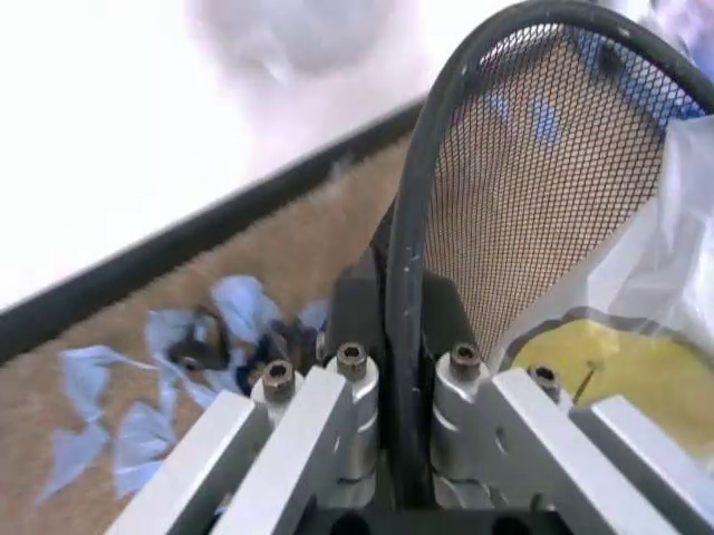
Q1. Would you say pixel (29, 305) or pixel (42, 64) is farther from the camera?
A1. Pixel (29, 305)

Q2. Please tell me the depth of pixel (129, 482) as seen from the camera.
A2. About 30.0 centimetres

Q3. Check if pixel (280, 260) is closer to camera than pixel (20, 303). Reply YES or NO.
A3. NO

Q4. Estimate the camera's range to pixel (282, 127).
A4. About 32.9 centimetres

Q5. Pixel (259, 120): less than 20 centimetres from camera? Reply YES or NO.
A5. NO

